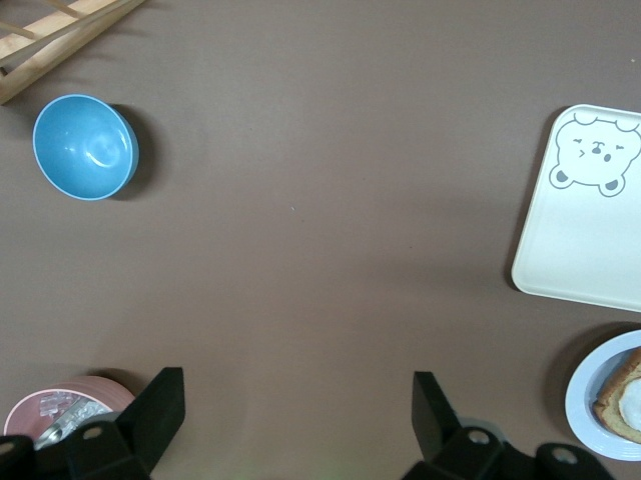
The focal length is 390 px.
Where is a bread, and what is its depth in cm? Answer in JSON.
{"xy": [606, 407], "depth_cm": 57.5}
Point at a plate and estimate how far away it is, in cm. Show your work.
Location: (579, 252)
Edge pixels: (574, 300), (606, 108)
Apparent span = √((606 - 574)² + (300 - 108)²) = 195 px
True span ≈ 26.8 cm
Depth = focal length × true span / apparent span = 390 × 26.8 / 195 = 53.6 cm
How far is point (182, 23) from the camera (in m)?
0.515
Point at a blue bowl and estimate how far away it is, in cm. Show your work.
Location: (85, 145)
Edge pixels: (50, 181), (118, 113)
Apparent span = √((118 - 50)² + (181 - 113)²) = 96 px
True span ≈ 13.0 cm
Depth = focal length × true span / apparent span = 390 × 13.0 / 96 = 52.8 cm
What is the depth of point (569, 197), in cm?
53.7
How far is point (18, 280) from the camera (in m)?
0.607
